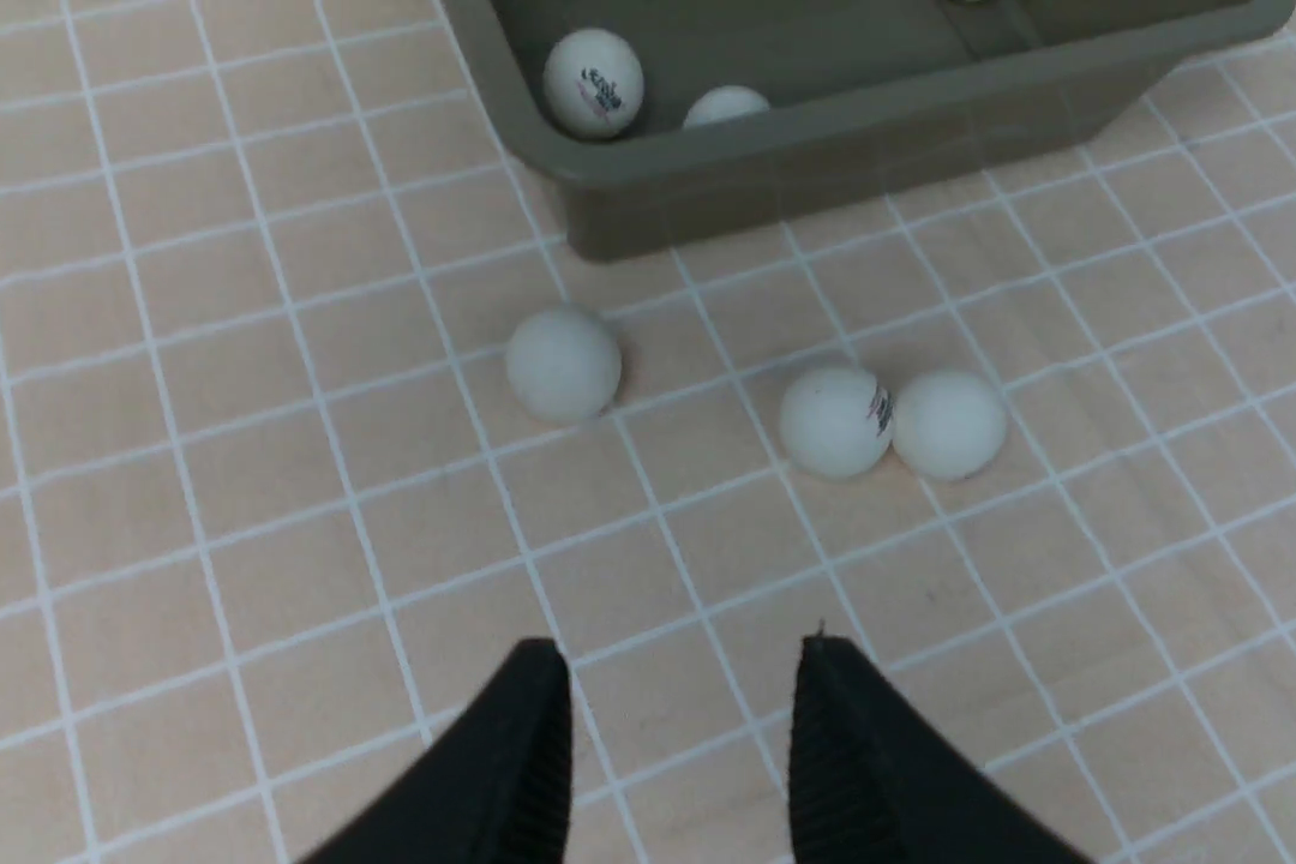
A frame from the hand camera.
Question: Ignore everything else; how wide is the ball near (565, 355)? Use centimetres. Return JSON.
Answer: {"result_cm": 4}

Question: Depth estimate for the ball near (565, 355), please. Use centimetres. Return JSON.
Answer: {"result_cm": 36}

